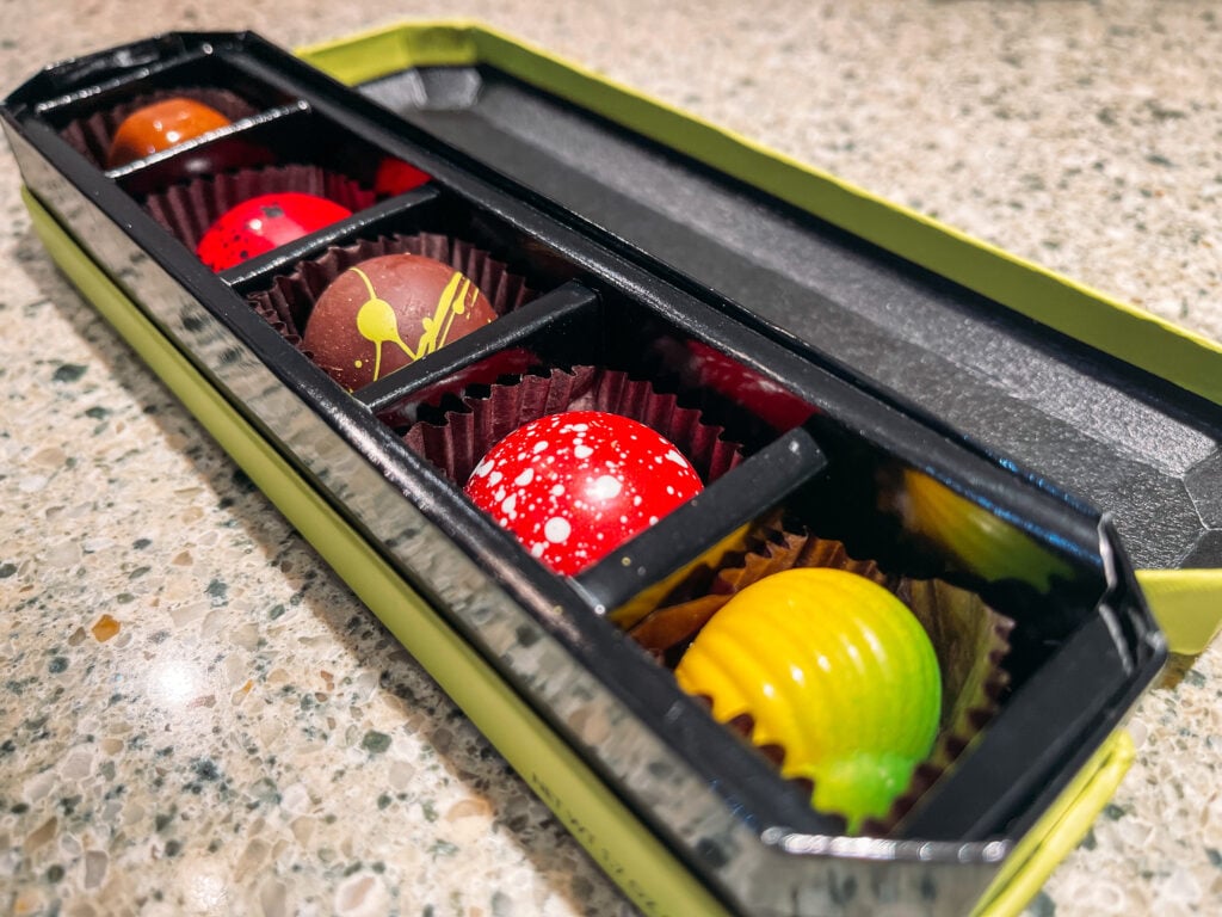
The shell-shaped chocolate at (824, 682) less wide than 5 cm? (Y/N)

Y

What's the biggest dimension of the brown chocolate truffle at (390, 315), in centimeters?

I'd guess 2.7 cm.

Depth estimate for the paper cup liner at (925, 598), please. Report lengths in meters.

Its depth is about 0.177 m.

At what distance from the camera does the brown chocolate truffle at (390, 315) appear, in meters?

Looks like 0.205 m.

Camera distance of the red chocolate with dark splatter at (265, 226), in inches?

It's roughly 9.0 in from the lens.

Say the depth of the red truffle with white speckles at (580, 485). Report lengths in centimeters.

I'd say 17.9 cm.

